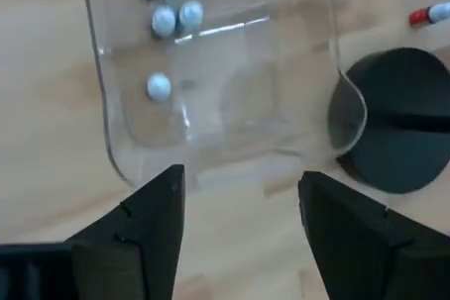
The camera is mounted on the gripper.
1. How far is the fingertip position from the bottle seen at column 428, row 16?
A: 269.4 cm
B: 33.2 cm
C: 134.1 cm
D: 66.8 cm
B
